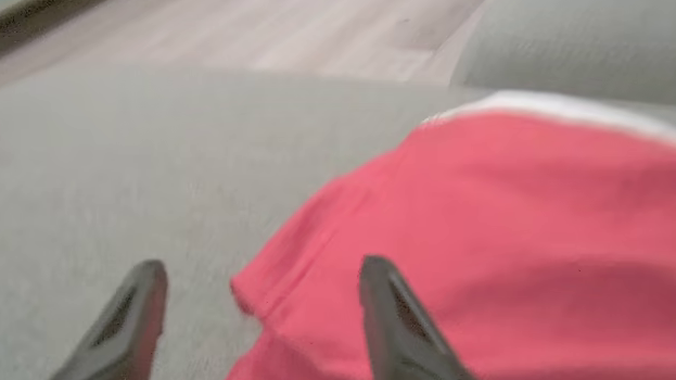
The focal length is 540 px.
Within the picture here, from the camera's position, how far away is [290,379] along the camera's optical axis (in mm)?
164

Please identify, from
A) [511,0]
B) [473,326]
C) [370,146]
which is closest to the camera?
[473,326]

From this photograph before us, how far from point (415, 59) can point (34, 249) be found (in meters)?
1.091

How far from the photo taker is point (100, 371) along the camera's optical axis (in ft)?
0.252

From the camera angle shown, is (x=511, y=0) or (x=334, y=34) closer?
(x=511, y=0)

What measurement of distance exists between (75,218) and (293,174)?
13.0cm

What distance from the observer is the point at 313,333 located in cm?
15.6

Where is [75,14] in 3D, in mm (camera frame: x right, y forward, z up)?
(-1064, 2092, 718)

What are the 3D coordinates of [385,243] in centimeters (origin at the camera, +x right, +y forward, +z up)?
(1.5, 17.5, -1.7)

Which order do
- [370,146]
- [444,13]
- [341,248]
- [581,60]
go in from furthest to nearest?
1. [444,13]
2. [581,60]
3. [370,146]
4. [341,248]

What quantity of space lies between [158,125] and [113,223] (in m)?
0.113

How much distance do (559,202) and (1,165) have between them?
369mm

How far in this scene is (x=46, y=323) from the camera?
229 mm

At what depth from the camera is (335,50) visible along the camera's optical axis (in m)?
1.378

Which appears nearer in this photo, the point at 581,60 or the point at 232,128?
the point at 232,128

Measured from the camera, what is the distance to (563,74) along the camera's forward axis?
0.481 m

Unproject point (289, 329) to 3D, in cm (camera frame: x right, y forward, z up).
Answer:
(-1.5, 15.8, -4.2)

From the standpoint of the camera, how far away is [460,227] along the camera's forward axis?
0.561 ft

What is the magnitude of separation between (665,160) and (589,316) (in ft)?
0.219

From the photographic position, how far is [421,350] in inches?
3.32

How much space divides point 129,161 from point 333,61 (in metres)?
1.040

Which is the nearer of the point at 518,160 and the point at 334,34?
the point at 518,160

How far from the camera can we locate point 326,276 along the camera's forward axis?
170 mm
